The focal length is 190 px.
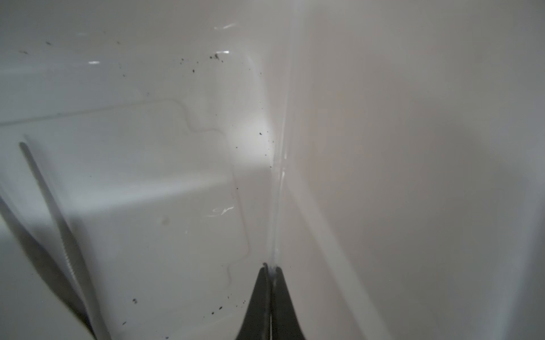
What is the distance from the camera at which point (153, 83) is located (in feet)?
0.346

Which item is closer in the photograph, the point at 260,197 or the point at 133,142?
the point at 133,142

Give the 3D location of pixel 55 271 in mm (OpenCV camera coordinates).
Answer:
(-126, 56, 111)

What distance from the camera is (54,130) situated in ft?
0.316

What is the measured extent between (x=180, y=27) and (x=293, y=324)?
139 mm

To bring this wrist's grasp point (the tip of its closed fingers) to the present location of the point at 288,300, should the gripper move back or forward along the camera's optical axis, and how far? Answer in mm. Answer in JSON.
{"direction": "back", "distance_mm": 22}

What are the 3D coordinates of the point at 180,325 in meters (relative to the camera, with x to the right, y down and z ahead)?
(-0.070, 0.114, 0.148)

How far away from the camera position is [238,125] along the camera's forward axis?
0.414 ft

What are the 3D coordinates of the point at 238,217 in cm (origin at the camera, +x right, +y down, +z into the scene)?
(-2.4, 3.4, 14.3)

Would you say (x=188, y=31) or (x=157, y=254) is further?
(x=157, y=254)

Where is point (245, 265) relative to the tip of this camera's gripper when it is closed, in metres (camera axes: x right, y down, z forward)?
(-0.020, 0.022, 0.060)

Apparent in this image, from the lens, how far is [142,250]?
12.5 cm

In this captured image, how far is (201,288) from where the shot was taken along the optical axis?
146 mm

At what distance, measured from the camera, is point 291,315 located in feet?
0.212

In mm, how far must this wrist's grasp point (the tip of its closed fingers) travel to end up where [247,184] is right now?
63

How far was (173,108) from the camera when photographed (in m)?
0.112

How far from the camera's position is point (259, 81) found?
0.403 ft

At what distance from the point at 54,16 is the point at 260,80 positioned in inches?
3.85

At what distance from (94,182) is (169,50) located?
0.081 m

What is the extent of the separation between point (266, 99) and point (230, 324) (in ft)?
0.575

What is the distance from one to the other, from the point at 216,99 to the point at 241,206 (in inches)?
2.81

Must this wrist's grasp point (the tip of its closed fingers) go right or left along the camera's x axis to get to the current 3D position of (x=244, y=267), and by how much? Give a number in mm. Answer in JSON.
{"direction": "left", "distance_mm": 21}

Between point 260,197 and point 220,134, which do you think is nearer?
point 220,134

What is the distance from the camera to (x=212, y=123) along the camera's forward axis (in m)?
0.121

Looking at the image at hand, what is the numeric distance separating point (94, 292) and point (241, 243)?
95mm
